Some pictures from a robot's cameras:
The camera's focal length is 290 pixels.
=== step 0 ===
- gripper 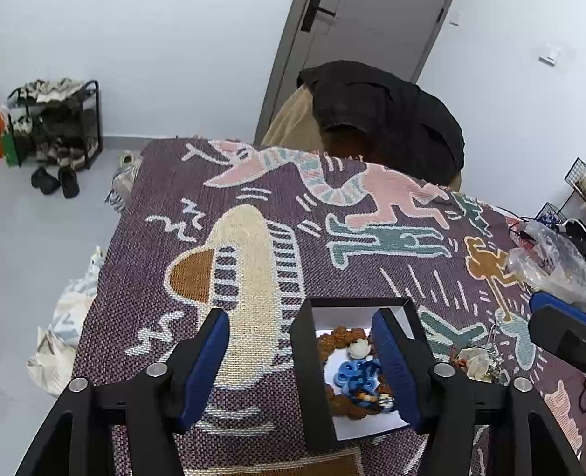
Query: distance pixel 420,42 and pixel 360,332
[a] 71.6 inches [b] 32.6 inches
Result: a
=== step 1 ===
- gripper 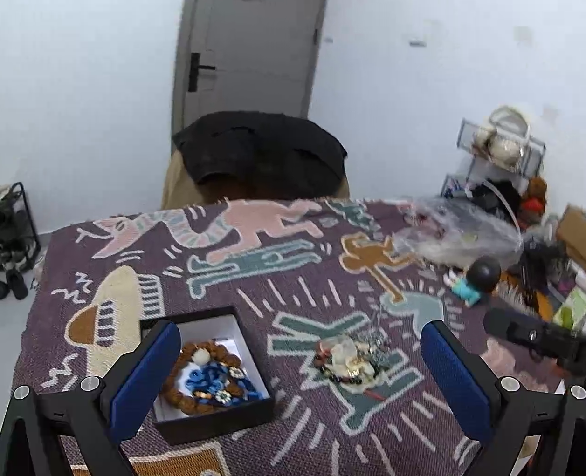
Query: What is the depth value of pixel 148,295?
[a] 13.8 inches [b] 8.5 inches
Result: a
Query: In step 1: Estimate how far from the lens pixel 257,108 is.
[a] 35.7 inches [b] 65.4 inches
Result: b
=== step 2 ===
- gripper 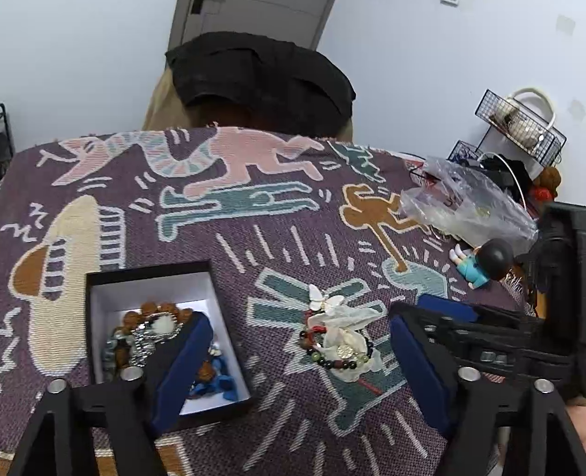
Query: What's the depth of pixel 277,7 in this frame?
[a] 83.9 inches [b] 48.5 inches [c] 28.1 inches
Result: b
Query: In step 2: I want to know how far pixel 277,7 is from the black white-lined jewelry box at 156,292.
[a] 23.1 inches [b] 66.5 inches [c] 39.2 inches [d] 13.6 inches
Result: b
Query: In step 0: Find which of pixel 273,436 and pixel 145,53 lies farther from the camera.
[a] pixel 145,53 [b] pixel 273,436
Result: a
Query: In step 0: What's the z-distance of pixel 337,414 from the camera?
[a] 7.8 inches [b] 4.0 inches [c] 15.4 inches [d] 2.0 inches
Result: a
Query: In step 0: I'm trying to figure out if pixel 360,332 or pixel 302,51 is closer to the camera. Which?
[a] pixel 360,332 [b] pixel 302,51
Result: a
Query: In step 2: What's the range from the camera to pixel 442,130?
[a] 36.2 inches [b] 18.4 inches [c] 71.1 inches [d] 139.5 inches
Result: a
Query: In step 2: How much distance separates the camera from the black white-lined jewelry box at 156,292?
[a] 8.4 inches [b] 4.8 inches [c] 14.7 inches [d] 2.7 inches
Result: a
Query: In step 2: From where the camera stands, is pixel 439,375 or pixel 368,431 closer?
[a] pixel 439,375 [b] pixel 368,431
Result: a
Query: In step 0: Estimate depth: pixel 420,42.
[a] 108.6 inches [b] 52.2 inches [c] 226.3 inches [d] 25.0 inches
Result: b
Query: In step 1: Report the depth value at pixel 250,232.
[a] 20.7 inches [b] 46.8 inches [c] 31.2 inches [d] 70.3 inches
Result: a
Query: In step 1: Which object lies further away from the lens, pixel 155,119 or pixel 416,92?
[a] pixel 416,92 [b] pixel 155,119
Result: b
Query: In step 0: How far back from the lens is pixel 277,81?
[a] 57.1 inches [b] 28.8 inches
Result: a
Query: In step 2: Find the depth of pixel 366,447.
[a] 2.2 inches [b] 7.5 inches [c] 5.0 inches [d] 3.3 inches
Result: b
